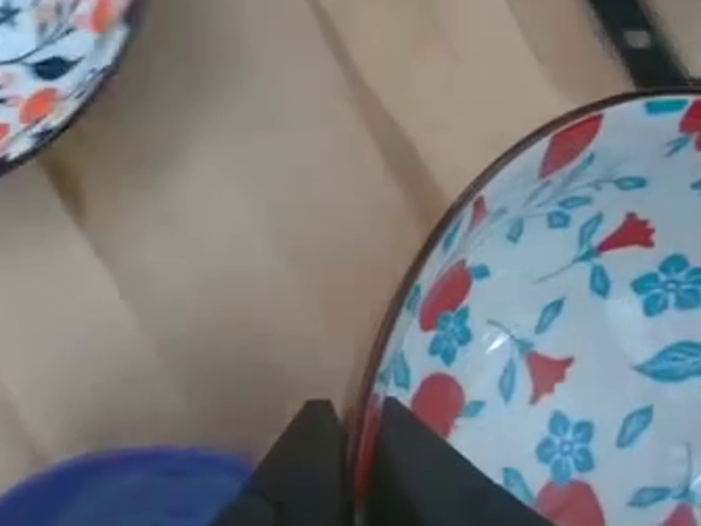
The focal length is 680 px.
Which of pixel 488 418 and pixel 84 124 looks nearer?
pixel 488 418

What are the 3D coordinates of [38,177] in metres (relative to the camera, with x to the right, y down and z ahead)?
(-0.090, -0.025, 0.190)

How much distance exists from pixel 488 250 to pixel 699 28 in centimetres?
13.1

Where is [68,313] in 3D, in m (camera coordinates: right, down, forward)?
(-0.083, 0.014, 0.190)

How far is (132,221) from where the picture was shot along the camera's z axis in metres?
0.193

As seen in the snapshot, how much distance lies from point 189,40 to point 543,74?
0.103m

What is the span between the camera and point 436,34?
0.205 metres

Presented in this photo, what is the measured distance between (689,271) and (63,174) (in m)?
0.160

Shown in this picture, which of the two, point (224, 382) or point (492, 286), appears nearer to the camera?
point (492, 286)

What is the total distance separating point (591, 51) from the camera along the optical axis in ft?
0.692

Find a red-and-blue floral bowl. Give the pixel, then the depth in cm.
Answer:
[664,330], 14.6 cm

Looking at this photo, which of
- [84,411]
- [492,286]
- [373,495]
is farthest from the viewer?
[84,411]

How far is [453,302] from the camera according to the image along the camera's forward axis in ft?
0.426

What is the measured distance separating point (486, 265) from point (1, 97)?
13.3cm

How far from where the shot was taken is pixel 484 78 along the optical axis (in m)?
0.207

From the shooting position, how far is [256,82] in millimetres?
198

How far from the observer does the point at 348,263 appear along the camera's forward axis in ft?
0.660

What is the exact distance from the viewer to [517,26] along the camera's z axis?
20.8cm
